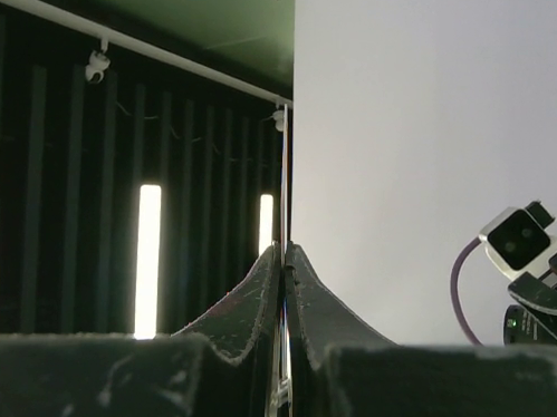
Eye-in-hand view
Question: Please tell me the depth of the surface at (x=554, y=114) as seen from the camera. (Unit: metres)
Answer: 0.737 m

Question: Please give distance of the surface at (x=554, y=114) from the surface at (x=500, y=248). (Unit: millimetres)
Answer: 510 mm

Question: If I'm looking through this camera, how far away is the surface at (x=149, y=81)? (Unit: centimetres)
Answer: 316.9 cm

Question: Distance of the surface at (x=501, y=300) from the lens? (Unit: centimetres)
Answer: 79.3 cm

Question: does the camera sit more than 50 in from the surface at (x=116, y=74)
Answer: yes

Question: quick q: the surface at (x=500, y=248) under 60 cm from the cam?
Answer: yes

